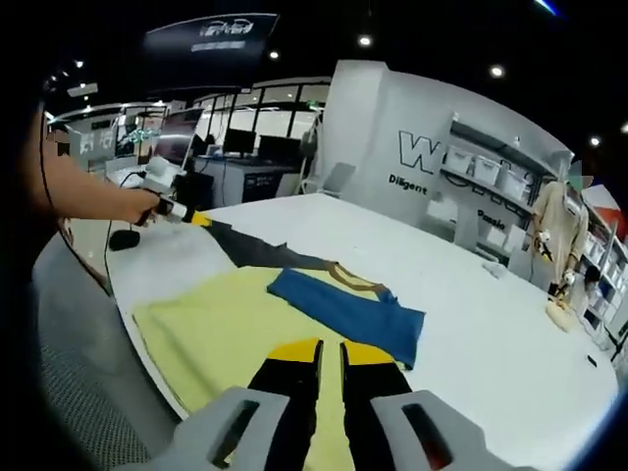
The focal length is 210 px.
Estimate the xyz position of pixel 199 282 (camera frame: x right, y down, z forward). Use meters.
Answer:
(-0.234, 0.069, 0.330)

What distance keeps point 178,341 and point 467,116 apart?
3162 mm

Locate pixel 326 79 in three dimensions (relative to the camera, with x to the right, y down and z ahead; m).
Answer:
(0.014, -3.009, 2.886)

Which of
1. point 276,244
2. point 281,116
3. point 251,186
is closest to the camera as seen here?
point 276,244

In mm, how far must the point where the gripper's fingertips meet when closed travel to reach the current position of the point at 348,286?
305

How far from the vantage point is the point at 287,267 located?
17.39 inches

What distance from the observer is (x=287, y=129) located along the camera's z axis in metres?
3.495

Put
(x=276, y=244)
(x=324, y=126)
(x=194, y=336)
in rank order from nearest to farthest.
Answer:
(x=194, y=336), (x=276, y=244), (x=324, y=126)

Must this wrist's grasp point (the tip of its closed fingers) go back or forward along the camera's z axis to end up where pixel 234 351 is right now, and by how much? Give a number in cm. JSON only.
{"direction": "forward", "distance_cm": 10.0}

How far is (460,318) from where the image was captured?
39.8 centimetres

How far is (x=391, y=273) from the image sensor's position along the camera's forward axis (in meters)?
0.532

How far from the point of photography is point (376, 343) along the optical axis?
29.1 centimetres

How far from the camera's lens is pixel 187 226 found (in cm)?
50.7

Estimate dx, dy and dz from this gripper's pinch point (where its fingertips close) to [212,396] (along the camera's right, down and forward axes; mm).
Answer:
(-138, 115, 32)

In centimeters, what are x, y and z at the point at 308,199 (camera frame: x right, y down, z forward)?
(-8.8, -23.8, 106.4)

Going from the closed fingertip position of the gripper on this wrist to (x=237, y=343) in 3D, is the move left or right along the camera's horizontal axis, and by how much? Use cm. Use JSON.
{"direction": "left", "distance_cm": 13.1}

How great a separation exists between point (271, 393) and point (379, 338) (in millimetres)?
287

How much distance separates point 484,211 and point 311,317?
9.088ft

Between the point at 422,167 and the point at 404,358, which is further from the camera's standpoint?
the point at 422,167

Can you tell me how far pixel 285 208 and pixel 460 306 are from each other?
0.725 meters

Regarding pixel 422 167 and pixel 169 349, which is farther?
pixel 422 167

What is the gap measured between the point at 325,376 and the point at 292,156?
345.5 cm

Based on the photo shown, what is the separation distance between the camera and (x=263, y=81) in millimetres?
3386

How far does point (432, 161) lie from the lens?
7.382 ft

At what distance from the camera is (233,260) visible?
1.373 ft

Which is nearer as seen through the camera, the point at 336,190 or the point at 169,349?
the point at 169,349

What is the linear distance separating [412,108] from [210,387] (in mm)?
3062
